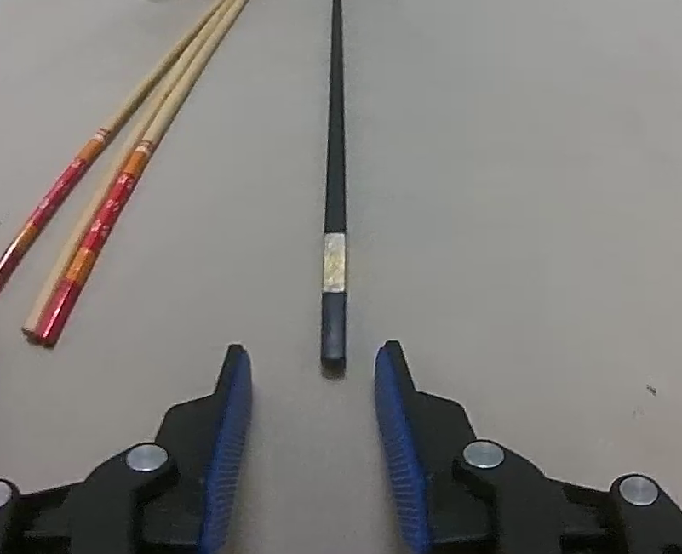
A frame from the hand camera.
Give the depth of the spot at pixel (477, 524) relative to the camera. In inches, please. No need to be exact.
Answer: About 3 inches from the camera.
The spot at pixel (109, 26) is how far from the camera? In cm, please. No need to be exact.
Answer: Somewhere near 27 centimetres.
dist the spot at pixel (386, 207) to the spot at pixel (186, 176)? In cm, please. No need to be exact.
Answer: Roughly 7 centimetres.
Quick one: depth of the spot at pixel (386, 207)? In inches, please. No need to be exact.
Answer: 6 inches from the camera.
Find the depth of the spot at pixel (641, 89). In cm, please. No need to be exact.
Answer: Approximately 19 centimetres.
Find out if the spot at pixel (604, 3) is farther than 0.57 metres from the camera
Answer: no
